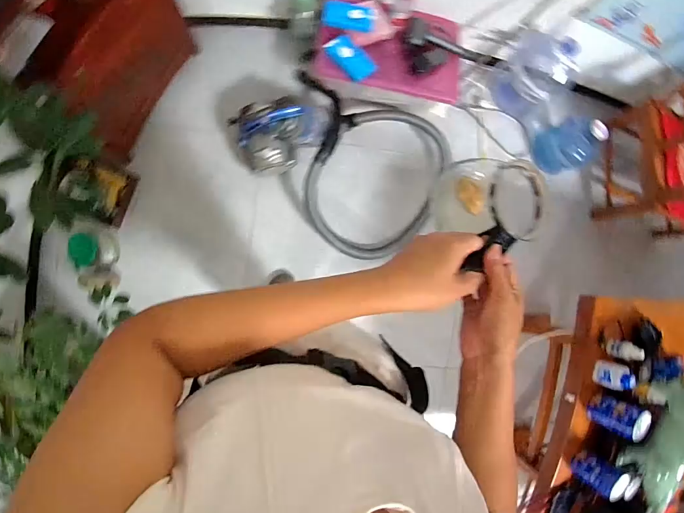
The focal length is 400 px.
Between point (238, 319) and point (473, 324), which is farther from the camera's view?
point (473, 324)

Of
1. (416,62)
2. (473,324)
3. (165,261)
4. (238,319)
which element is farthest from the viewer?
(165,261)

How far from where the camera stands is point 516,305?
0.393 m

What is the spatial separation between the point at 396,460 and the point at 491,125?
1.524 m

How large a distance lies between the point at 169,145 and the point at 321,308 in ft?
4.179

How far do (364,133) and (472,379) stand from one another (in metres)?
1.111

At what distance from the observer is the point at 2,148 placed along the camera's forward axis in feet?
1.196

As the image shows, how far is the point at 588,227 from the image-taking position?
1.490m

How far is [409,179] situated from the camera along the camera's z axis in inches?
58.28

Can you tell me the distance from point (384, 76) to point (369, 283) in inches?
41.83

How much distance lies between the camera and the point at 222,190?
1419 millimetres

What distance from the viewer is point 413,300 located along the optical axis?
362 millimetres

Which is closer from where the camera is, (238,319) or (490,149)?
(238,319)

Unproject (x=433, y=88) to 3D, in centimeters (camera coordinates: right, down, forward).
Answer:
(32.7, -56.2, 127.0)

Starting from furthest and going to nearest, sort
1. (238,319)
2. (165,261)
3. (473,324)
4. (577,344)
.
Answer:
1. (165,261)
2. (577,344)
3. (473,324)
4. (238,319)

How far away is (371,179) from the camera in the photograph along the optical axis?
4.509 feet

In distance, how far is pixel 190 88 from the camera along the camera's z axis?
133.1cm

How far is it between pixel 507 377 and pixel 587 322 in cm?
58.9

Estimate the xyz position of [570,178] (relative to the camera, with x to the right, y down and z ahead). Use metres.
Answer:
(0.972, -0.303, 1.475)

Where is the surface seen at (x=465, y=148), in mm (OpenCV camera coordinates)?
(483, -406, 1466)

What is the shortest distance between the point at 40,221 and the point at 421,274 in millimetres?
1586

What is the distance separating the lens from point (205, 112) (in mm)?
1363

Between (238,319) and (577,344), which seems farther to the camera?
(577,344)
